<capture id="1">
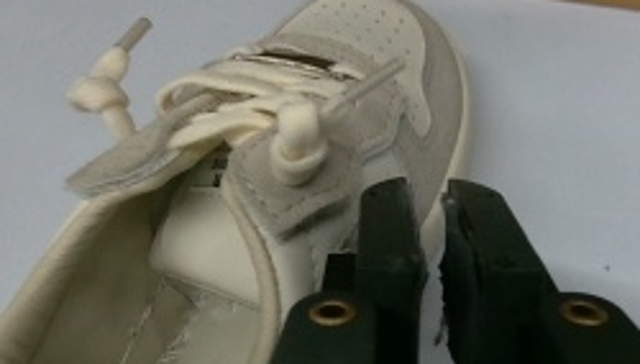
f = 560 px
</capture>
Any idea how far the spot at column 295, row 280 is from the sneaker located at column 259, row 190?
approx. 0.016 meters
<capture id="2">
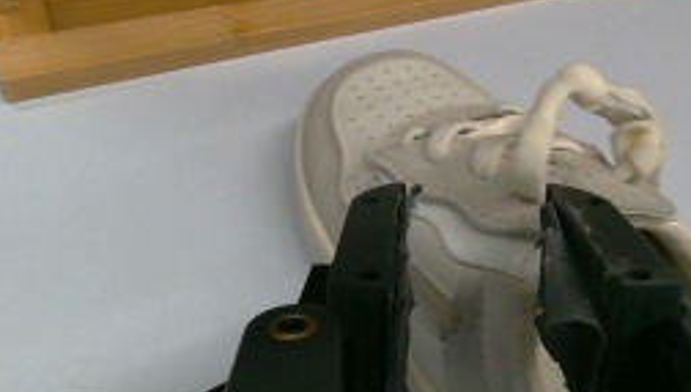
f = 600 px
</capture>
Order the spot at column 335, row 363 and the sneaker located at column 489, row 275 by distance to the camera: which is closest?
the spot at column 335, row 363
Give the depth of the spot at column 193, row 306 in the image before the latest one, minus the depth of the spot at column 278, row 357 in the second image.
0.075 meters
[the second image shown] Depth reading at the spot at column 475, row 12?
approx. 0.267 meters
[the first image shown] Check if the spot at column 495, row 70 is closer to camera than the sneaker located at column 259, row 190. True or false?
false
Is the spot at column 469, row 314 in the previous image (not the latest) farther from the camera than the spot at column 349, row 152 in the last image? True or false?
false
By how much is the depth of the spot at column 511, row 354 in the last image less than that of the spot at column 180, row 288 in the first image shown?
0.044 meters
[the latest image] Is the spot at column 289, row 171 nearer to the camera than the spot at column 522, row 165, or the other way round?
the spot at column 522, row 165
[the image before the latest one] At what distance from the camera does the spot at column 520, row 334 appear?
approx. 0.072 meters
